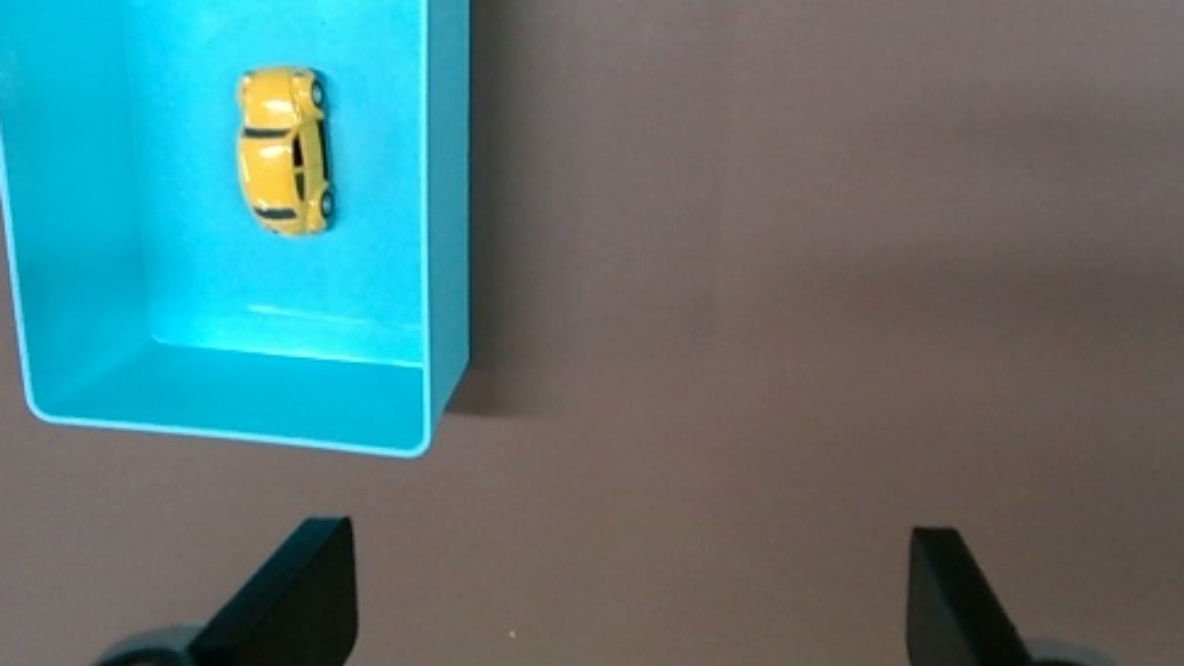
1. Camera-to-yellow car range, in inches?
22.3
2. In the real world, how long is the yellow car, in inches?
4.0
